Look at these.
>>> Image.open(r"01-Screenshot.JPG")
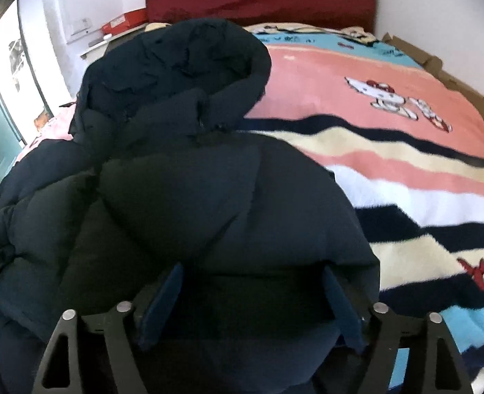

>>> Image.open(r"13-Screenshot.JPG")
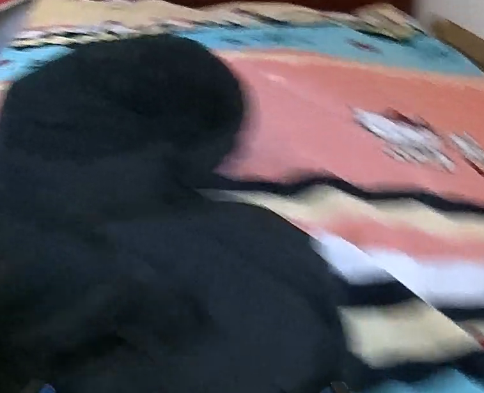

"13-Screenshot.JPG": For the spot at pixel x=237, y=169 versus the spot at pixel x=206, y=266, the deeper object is the spot at pixel x=237, y=169.
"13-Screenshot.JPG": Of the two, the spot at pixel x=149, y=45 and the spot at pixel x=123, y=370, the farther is the spot at pixel x=149, y=45.
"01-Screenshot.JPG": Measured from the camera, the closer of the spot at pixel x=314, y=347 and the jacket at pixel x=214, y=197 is the spot at pixel x=314, y=347.
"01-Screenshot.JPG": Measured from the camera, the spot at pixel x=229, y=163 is 0.122 meters away.
